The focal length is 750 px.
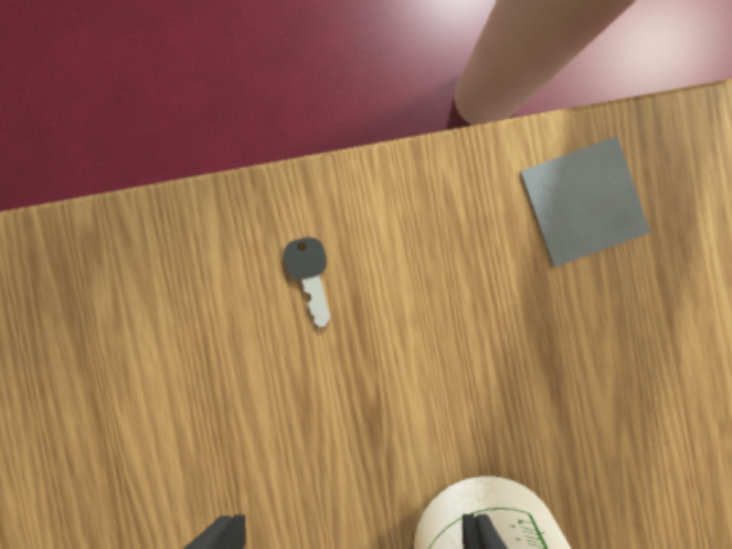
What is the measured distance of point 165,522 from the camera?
34.7 centimetres

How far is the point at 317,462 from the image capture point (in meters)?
0.343

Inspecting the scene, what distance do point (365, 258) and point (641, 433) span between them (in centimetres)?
15.0

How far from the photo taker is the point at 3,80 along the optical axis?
1079 millimetres

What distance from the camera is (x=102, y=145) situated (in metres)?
1.081

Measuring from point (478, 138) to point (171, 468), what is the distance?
0.668ft

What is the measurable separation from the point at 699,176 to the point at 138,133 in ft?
2.947

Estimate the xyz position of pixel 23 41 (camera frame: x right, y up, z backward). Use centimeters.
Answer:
(-47.9, 32.6, -107.5)

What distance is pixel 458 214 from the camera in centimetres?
33.4

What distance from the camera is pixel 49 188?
1.087 m

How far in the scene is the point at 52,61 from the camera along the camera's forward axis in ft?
3.529

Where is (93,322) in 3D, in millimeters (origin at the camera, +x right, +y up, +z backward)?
(-122, -22, -342)

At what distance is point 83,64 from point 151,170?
17.4 centimetres

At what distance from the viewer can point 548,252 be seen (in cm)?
33.4
